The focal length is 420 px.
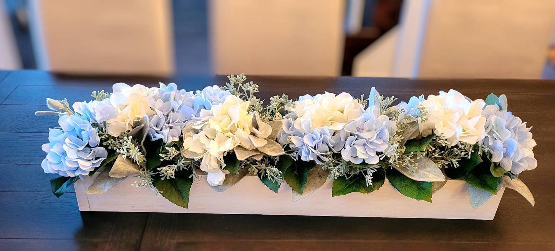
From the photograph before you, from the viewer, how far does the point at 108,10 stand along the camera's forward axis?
1.38 m

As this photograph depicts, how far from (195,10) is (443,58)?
9.78 ft

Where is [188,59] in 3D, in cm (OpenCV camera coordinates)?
(-63, -47, 300)

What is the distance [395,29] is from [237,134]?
208 centimetres

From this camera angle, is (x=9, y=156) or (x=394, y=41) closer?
(x=9, y=156)

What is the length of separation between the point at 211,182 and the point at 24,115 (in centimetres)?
59

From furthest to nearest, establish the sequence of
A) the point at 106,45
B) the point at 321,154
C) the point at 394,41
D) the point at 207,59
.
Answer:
the point at 207,59 → the point at 394,41 → the point at 106,45 → the point at 321,154

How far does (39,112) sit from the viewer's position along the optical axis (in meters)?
0.63

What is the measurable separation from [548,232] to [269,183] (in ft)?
1.46

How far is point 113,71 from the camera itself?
53.7 inches

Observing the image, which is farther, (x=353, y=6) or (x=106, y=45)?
(x=353, y=6)

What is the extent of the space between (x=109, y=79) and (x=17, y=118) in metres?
0.29

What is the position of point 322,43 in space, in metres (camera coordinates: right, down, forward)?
(0.16, -0.29, 1.51)

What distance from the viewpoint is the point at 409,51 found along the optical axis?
1938 mm

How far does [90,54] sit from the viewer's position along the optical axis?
1.45m

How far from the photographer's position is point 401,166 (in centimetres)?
61

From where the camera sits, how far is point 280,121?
2.08 ft

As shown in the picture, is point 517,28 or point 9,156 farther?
point 517,28

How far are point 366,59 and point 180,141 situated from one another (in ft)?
6.73

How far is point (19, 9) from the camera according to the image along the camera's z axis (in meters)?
3.09

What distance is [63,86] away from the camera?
1.09 meters

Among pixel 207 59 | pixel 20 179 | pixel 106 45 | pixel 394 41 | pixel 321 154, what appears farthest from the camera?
pixel 207 59

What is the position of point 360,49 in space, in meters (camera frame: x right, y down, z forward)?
(0.49, -0.45, 2.48)
